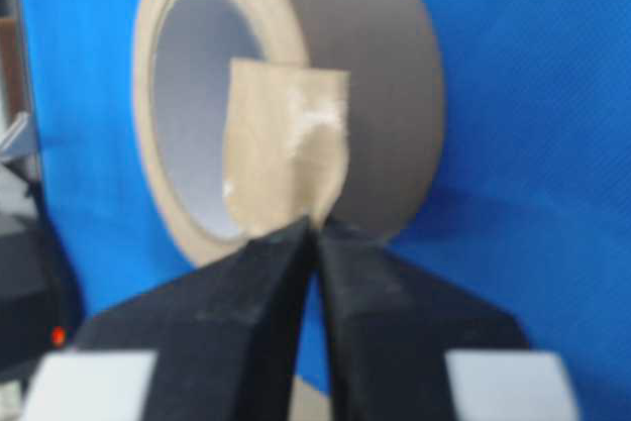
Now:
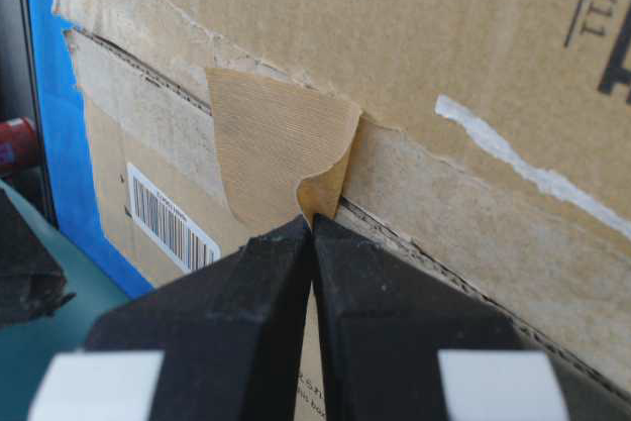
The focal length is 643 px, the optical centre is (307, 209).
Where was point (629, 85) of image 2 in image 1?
out of view
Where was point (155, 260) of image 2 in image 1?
out of view
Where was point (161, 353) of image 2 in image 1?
on the gripper
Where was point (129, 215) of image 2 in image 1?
out of view
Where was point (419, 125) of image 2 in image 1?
out of view
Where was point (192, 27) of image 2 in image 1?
out of view
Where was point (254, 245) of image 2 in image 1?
on the gripper
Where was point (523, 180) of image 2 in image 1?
out of view
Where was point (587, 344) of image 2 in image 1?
out of view
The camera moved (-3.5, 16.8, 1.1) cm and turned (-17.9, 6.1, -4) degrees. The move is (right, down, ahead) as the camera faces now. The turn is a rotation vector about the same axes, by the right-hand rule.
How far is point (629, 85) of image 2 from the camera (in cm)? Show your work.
Same point in image 1: out of view, so can't triangulate
Depth by eye ≈ 10.0 cm
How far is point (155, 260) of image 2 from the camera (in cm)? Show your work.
Same point in image 1: out of view, so can't triangulate
Depth by eye ≈ 26.6 cm
